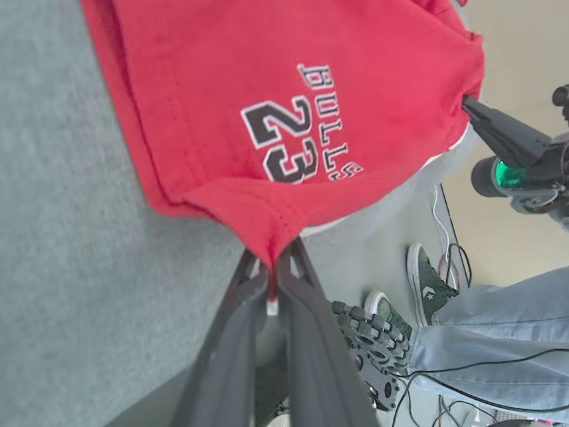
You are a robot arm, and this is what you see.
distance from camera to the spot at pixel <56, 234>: 9.4 centimeters
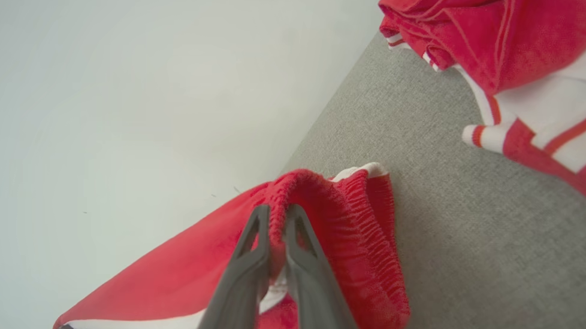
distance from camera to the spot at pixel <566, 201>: 10.6 centimeters
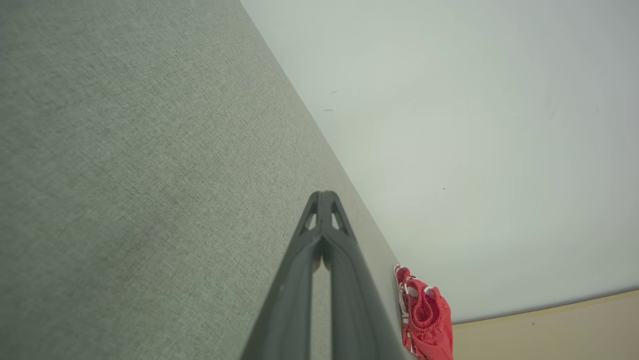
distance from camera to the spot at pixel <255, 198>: 23.4 centimeters
